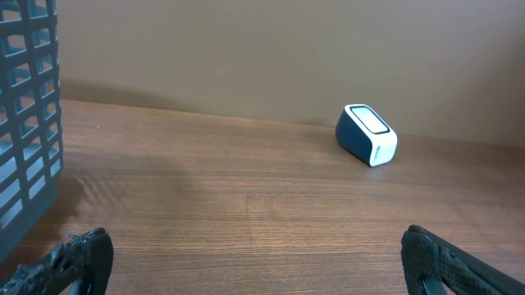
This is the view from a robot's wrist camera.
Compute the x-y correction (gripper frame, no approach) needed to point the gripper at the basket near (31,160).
left by 209 mm and down by 42 mm
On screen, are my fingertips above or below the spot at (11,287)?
above
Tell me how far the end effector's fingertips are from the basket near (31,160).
253 mm
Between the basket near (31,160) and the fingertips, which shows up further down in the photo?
the fingertips
